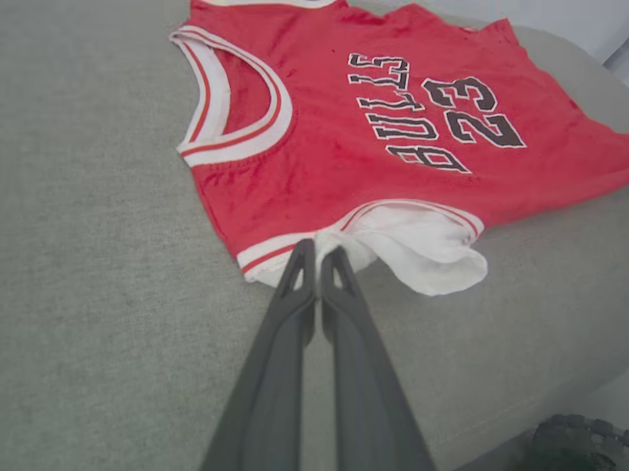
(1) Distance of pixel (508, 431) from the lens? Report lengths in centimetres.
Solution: Pixel (508, 431) sits about 20.6 cm away.
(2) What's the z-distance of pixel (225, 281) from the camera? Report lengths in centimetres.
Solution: Roughly 18.8 cm.
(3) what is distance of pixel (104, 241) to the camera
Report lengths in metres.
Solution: The depth is 0.184 m.
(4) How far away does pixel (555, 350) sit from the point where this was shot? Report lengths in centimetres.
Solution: It's about 22.5 cm away.
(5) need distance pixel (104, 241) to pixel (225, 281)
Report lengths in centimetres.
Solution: Around 7.1 cm.
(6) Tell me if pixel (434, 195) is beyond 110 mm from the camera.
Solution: Yep
